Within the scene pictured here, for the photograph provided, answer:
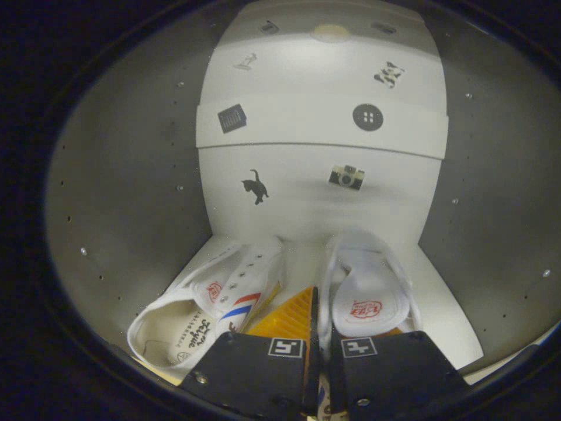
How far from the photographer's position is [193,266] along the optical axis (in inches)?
9.25

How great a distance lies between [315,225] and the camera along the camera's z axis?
0.26 metres

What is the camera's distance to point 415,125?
0.17 m

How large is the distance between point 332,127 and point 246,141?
0.344 feet

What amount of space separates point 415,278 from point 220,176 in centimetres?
30.5

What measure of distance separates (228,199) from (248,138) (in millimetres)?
99

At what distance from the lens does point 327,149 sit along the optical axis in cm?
20.6

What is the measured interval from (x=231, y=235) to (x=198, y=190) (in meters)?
0.10

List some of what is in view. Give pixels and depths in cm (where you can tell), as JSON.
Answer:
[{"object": "cat", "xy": [255, 186], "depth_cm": 24.5}, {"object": "shoe cabinet", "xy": [315, 204], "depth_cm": 24.1}, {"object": "white floor", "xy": [443, 316]}]

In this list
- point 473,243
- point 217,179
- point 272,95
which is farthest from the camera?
point 217,179

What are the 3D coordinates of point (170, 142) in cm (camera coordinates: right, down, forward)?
(-13.9, -9.2, 18.4)

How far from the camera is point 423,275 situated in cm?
18.1

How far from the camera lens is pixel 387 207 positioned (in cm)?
22.2

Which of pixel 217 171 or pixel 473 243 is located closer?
pixel 473 243

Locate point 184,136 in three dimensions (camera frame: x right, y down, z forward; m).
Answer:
(-0.132, -0.107, 0.203)

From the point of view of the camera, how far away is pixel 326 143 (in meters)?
0.20

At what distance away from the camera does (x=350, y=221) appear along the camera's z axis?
0.24 meters

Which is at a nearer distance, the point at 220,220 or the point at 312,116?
the point at 312,116
